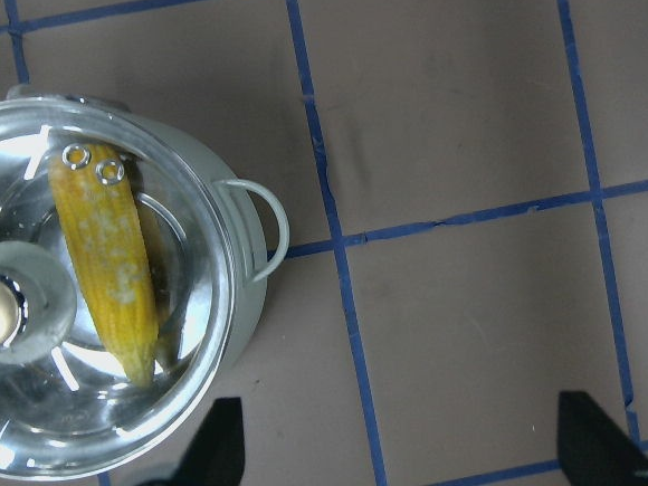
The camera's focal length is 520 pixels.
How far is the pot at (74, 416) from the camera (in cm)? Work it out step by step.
Actual span ≈ 21.3 cm
Opposite edges: (144, 118), (144, 451)
Apparent span = 451 - 118 = 333 px
Distance = focal length * actual span / apparent span = 520 * 21.3 / 333 = 33.3 cm
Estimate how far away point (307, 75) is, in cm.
45.6
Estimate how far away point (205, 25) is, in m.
0.452
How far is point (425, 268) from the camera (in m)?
0.463
